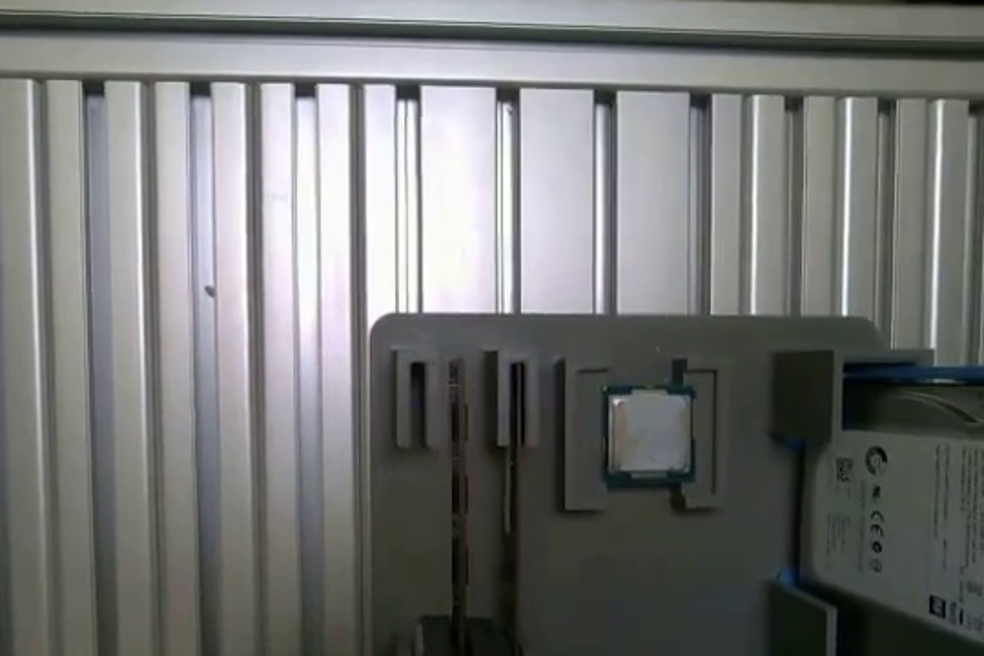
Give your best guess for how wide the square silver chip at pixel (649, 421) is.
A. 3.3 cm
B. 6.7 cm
A
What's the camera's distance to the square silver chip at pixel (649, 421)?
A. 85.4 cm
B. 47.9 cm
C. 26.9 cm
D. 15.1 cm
C
